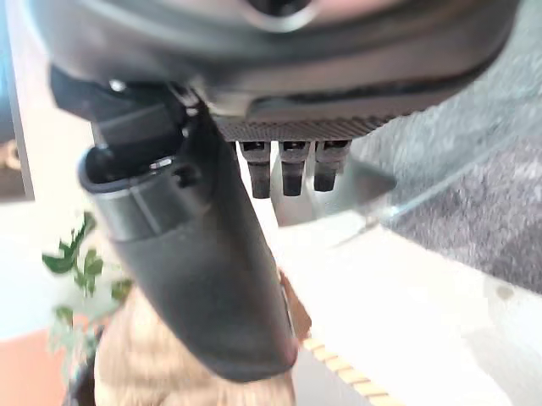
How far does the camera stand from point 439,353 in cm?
57.4

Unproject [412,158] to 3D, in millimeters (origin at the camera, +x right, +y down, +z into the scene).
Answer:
(293, -109, 526)

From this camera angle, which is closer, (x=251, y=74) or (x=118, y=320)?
(x=251, y=74)

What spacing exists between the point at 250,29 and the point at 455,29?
0.106ft

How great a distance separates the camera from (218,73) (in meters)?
0.044

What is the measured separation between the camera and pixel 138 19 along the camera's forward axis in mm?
37

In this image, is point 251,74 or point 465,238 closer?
point 251,74

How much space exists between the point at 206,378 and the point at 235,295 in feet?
0.319

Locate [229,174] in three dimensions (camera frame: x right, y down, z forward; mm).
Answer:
(-11, -10, 70)

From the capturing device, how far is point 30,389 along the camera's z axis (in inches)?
39.09

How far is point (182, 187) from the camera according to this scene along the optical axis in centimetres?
5.8

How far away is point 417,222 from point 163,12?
627 mm

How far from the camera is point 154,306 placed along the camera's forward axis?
0.083 metres

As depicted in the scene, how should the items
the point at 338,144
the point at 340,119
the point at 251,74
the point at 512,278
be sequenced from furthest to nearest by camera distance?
the point at 512,278 > the point at 338,144 > the point at 340,119 > the point at 251,74

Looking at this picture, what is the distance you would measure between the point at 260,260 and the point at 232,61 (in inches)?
2.47

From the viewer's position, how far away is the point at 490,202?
451 millimetres

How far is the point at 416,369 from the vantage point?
627mm

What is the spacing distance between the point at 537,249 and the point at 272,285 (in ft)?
1.762

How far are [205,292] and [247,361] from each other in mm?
55

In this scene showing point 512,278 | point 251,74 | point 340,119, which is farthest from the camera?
point 512,278

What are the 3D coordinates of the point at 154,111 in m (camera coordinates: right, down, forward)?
(-0.023, -0.020, 0.052)

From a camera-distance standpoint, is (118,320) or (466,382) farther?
(466,382)

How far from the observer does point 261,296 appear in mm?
91
